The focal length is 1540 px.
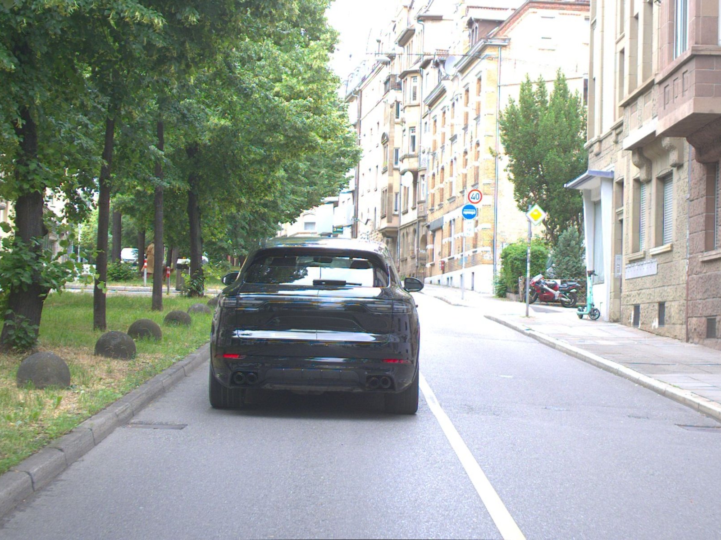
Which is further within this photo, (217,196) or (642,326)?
(217,196)

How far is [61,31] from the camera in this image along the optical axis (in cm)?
1636

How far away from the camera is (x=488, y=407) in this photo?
16.2 meters

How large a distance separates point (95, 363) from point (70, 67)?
337 centimetres

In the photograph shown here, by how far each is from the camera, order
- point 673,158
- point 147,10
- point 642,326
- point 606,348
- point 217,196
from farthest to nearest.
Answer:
point 217,196, point 642,326, point 673,158, point 606,348, point 147,10

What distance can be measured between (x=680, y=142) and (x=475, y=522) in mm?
22116

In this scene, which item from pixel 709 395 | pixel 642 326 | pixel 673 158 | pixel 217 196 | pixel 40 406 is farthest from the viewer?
pixel 217 196

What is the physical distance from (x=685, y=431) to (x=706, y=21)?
38.8ft

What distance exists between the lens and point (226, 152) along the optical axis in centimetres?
3848

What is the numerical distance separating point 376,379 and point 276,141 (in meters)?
24.0

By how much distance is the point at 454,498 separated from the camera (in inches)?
390

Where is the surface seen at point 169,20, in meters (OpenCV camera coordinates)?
(-2.00, -2.60, 16.15)

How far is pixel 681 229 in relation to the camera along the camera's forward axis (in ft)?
105

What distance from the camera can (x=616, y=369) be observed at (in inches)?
917

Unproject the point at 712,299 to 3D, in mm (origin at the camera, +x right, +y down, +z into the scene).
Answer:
(6394, 527, 28012)

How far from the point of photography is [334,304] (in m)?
13.4

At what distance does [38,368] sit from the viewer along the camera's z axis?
1588 centimetres

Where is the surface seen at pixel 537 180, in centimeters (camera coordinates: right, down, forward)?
(708, -356, 6160)

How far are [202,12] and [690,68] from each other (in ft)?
38.5

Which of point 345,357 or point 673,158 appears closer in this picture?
point 345,357

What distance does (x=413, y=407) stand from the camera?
45.9 feet

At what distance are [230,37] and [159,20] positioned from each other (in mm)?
1839
